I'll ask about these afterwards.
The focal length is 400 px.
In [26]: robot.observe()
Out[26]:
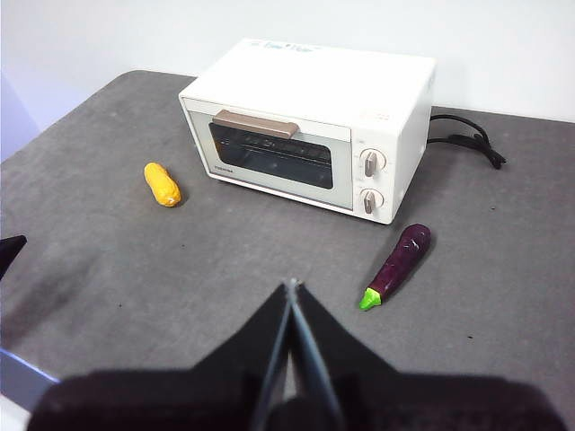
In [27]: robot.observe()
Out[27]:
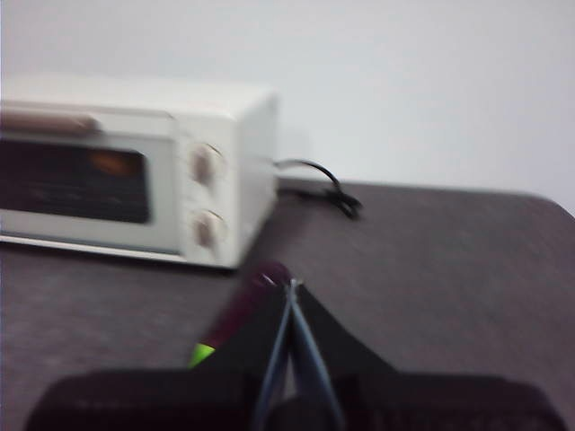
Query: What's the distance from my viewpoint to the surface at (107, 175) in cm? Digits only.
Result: 44
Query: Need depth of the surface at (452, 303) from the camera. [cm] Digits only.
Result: 46
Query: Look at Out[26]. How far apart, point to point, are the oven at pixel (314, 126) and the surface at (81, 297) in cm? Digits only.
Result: 45
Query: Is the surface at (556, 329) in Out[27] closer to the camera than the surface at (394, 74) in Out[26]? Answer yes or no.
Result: Yes
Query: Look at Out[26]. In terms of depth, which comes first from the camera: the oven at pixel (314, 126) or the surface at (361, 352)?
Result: surface at (361, 352)
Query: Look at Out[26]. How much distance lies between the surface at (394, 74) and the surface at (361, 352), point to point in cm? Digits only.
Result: 59
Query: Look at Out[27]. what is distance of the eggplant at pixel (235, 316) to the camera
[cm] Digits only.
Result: 38
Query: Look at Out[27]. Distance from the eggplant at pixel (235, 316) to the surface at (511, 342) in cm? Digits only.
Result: 28
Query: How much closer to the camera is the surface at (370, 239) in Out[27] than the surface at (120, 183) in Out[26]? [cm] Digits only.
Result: 22
